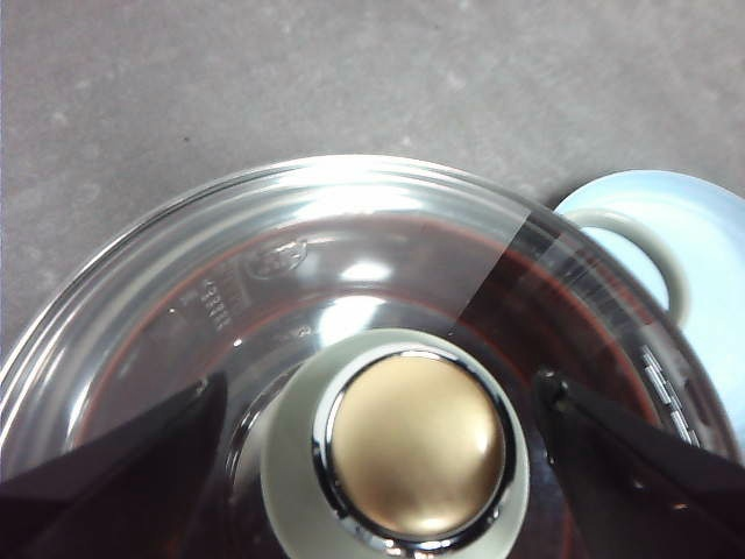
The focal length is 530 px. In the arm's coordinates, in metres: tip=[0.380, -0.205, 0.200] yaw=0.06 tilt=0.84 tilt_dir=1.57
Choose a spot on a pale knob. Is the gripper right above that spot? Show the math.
Pale knob: at (417, 437)
Where the gripper would land: (381, 386)
Offset right in the image ~ 0.007 m
Offset up in the image ~ -0.013 m
Image right, in the arm's axes = (cos(yaw), sin(yaw)) = (cos(0.06), sin(0.06)) = (0.998, 0.060)
Image up, in the arm's axes = (-sin(yaw), cos(yaw)) = (-0.060, 0.998)
Move = offset right * image right + offset up * image up = 0.007 * (0.998, 0.060) + (-0.013) * (-0.060, 0.998) = (0.008, -0.013) m
Goal = tip + move = (0.380, -0.205) + (0.008, -0.013) = (0.388, -0.218) m
Length of the move = sqrt(0.008**2 + (-0.013)**2) = 0.015 m
Lined up (within 0.02 m)? 0.015 < 0.02, so yes
